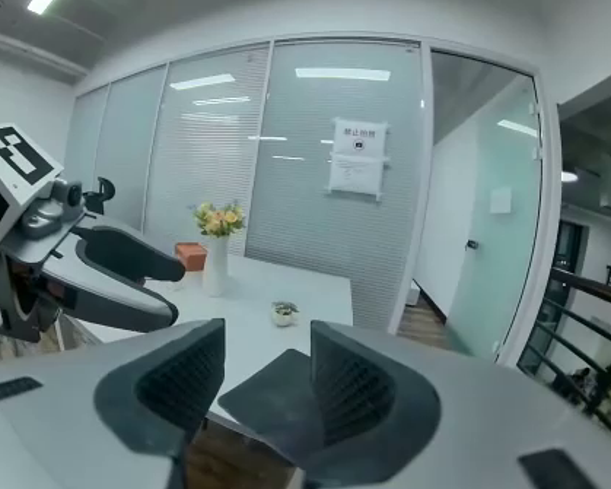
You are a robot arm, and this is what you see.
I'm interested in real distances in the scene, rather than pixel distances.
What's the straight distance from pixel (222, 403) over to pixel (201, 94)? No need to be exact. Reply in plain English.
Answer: approx 1.9 metres
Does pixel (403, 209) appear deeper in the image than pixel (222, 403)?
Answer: Yes
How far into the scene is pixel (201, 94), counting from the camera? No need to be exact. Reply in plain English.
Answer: Pixel (201, 94) sits about 1.4 metres away.
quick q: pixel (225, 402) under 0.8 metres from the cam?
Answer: Yes
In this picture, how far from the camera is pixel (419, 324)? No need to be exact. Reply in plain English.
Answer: Roughly 2.4 metres from the viewpoint.
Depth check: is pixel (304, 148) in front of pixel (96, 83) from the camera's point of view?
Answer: Yes
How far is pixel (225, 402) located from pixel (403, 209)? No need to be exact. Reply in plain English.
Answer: Approximately 1.3 metres.
